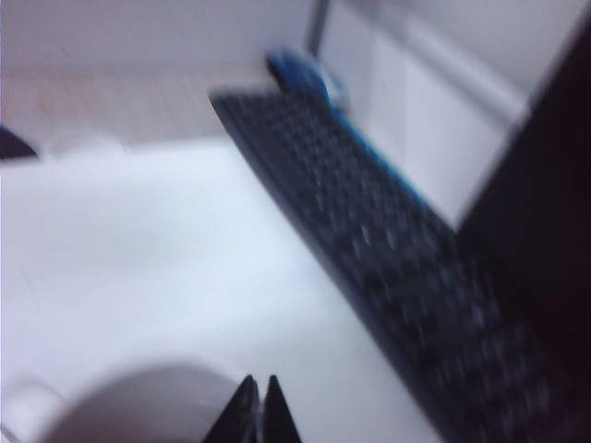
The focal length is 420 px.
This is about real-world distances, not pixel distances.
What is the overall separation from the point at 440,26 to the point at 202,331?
43.6 cm

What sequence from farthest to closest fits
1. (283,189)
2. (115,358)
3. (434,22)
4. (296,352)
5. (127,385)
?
(434,22)
(283,189)
(296,352)
(115,358)
(127,385)

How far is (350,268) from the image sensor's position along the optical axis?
0.323 meters

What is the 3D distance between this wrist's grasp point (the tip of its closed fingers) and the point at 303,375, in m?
0.196

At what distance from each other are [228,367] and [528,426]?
0.623ft

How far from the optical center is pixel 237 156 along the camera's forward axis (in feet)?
1.424

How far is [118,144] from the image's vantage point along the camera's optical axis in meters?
0.482

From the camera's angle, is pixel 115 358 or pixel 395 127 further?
pixel 395 127

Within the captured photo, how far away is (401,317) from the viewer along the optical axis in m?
0.300

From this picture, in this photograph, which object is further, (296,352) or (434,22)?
(434,22)

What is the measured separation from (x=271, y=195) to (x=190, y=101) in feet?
0.893

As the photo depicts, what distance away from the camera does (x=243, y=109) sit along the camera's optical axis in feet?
1.508

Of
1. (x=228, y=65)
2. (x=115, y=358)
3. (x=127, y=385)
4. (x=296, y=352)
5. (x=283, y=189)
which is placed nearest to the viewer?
(x=127, y=385)

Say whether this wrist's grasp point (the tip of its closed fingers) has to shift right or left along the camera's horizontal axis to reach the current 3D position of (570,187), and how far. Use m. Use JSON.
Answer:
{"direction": "right", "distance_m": 0.143}

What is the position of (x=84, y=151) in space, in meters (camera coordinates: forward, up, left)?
(0.459, 0.074, 0.235)

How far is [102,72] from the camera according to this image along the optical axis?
57.5 centimetres

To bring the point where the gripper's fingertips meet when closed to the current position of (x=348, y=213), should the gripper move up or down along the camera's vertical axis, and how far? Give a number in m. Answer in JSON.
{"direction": "up", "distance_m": 0.043}

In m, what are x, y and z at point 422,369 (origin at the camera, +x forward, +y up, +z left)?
(0.273, -0.097, -0.079)

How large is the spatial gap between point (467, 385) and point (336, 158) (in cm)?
24.2

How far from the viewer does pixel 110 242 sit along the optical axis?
1.059 feet

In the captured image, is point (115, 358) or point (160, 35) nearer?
point (115, 358)

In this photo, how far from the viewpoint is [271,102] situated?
0.484 metres

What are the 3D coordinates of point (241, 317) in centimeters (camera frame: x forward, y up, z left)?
(30.1, -7.0, 4.3)

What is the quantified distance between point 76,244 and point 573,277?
322 millimetres

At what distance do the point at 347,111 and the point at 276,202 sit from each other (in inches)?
12.69

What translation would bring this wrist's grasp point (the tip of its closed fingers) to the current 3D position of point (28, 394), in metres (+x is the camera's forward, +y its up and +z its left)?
(0.052, -0.024, 0.087)

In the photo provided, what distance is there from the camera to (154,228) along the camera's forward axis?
1.123ft
